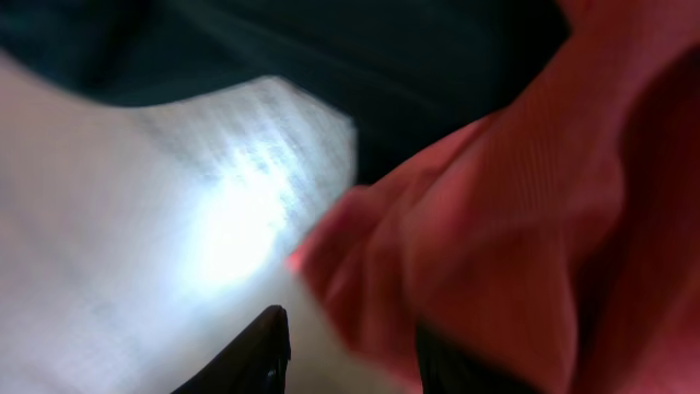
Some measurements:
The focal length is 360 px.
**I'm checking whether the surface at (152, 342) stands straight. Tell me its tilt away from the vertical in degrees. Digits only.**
90

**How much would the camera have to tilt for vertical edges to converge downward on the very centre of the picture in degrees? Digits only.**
20

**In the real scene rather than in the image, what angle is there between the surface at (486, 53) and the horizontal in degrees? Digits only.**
5

